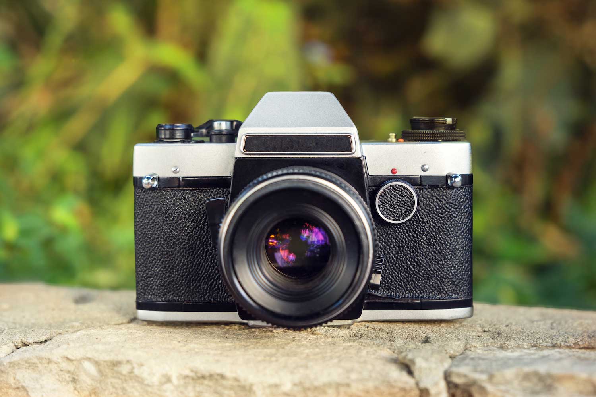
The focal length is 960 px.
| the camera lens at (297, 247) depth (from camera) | 38.4 centimeters |
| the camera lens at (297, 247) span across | 6.3 centimeters |
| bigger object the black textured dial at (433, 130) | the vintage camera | The vintage camera |
